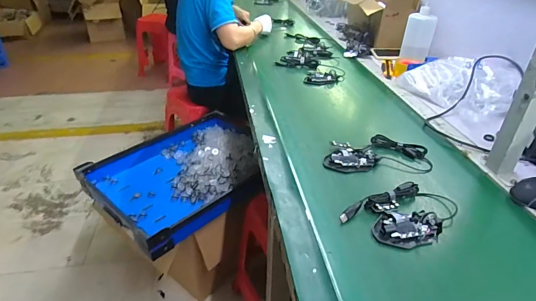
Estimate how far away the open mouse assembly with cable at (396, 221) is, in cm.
59.2
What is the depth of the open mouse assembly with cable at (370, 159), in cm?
74.6
